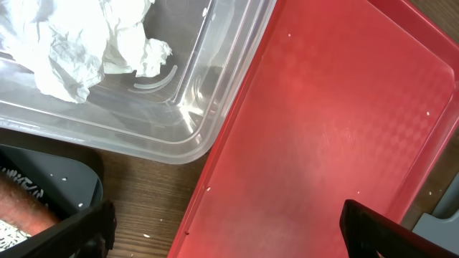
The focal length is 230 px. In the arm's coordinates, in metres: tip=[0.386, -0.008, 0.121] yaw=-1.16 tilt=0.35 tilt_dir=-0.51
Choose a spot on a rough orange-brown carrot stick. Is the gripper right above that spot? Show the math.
Rough orange-brown carrot stick: pixel (24, 213)
Spot straight below the gripper: (189, 132)
Offset right in the picture ~ -0.135 m
Offset up in the picture ~ -0.056 m
Picture right, in the arm's axes = (cos(yaw), sin(yaw)) = (cos(-1.16), sin(-1.16)) = (0.399, -0.917)
Picture up, in the arm's axes = (-sin(yaw), cos(yaw)) = (0.917, 0.399)
Move = offset right * picture right + offset up * picture up = -0.135 * (0.399, -0.917) + (-0.056) * (0.917, 0.399) = (-0.105, 0.101) m
Goal = tip + move = (0.386, -0.008) + (-0.105, 0.101) = (0.281, 0.093) m
Length of the move = sqrt((-0.105)**2 + 0.101**2) = 0.146 m
Lined up (within 0.02 m)? 0.146 >= 0.02, so no
